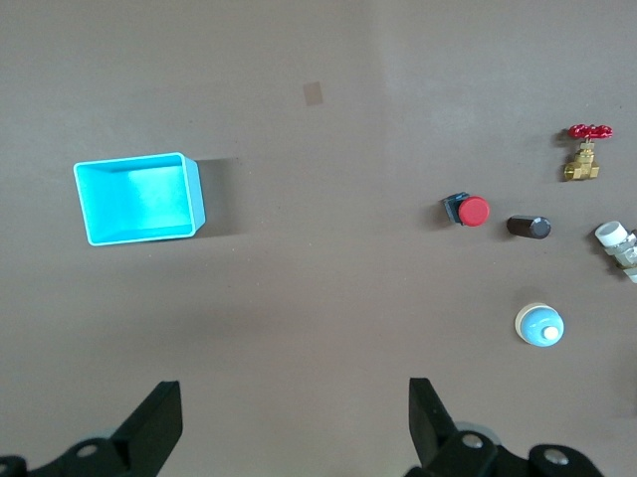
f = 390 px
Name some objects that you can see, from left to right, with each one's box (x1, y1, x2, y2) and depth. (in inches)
- blue plastic bin: [74, 152, 205, 245], 22.1 in
- red push button: [458, 196, 490, 227], 19.1 in
- black cylinder: [507, 216, 551, 239], 19.7 in
- blue white round bottle: [516, 303, 564, 347], 21.8 in
- brass valve: [564, 139, 599, 181], 20.6 in
- clear bottle white cap: [595, 221, 628, 247], 20.8 in

